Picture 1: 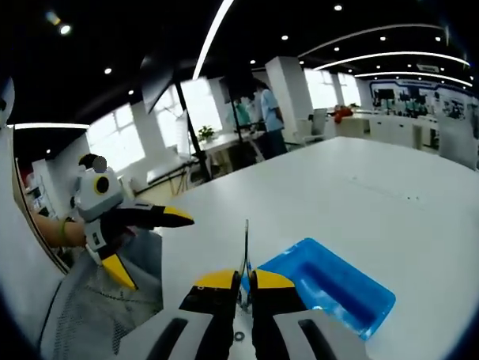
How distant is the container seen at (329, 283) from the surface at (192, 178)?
~6.8ft

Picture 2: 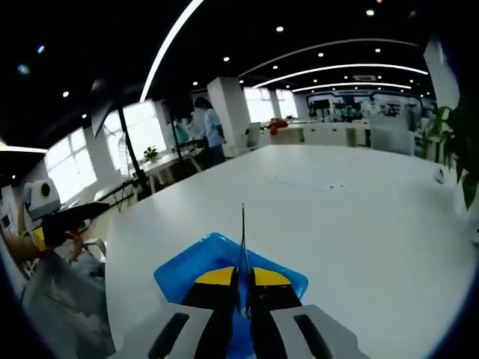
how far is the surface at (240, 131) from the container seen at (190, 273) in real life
~12.8ft

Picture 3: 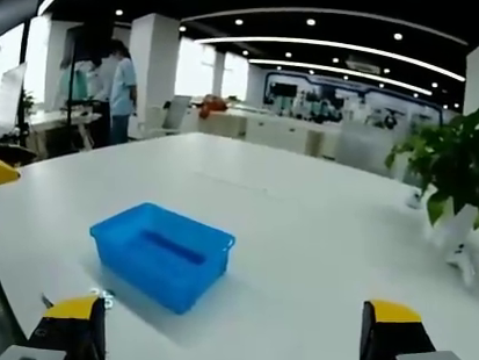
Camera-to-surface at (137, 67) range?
~11.3ft

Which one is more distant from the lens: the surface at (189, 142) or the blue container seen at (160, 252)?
the surface at (189, 142)

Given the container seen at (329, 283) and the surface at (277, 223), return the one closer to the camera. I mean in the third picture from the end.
the container seen at (329, 283)

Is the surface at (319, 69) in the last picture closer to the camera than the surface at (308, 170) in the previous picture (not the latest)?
no

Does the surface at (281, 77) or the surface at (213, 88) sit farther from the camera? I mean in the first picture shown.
the surface at (213, 88)

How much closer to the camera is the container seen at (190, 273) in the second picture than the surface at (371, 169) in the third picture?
4.2ft

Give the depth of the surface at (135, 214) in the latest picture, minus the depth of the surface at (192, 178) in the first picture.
-5.8ft

